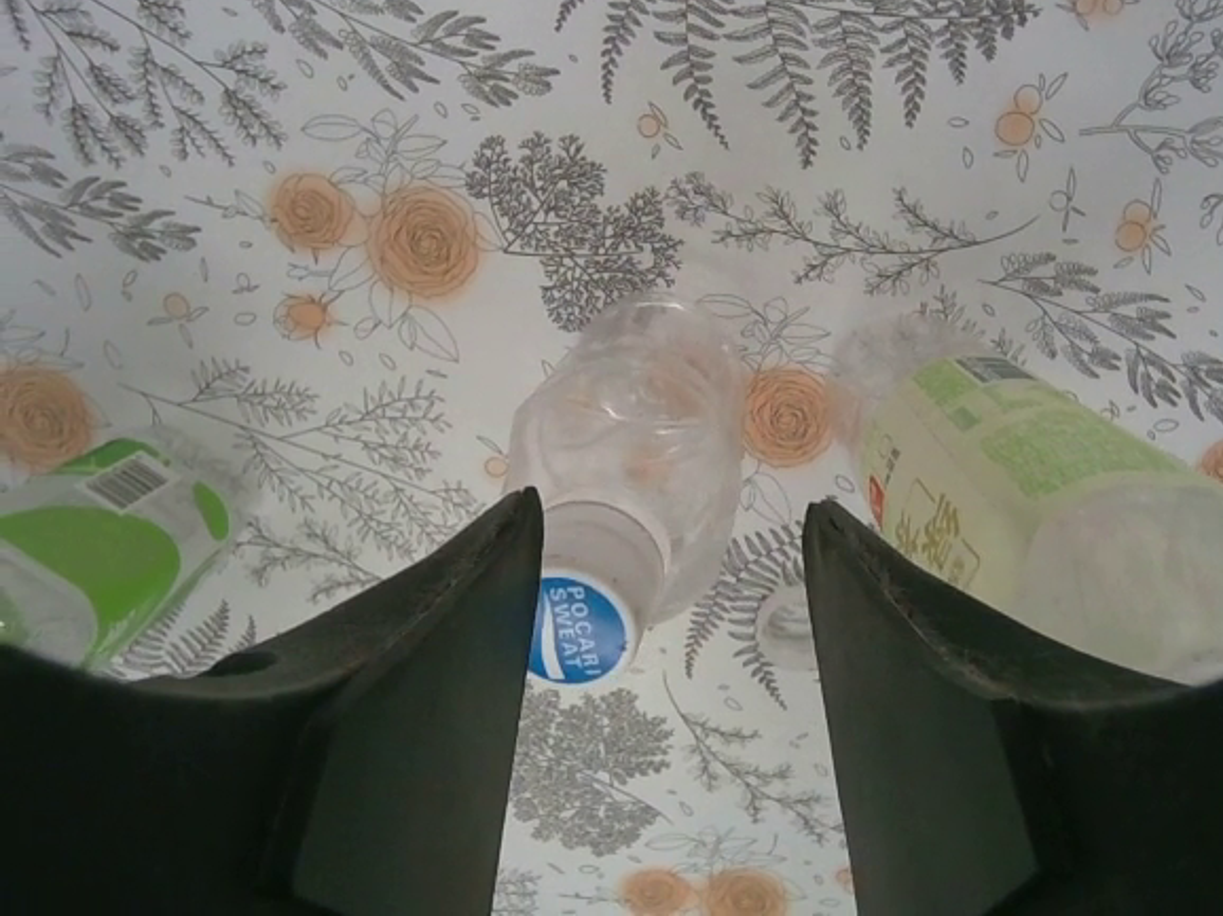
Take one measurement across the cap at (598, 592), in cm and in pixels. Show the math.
Physical size ~ 3.5 cm
Edges: (589, 683), (607, 504)
Size in pixels = sqrt((607 - 589)**2 + (683 - 504)**2) = 180 px
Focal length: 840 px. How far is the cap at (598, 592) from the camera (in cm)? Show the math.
Depth = focal length * physical size / size in pixels = 840 * 3.5 / 180 = 16.3 cm
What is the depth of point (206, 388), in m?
0.318
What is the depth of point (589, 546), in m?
0.159
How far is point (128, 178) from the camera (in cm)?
29.5
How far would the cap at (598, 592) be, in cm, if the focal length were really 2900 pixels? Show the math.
Depth = focal length * physical size / size in pixels = 2900 * 3.5 / 180 = 56.4 cm
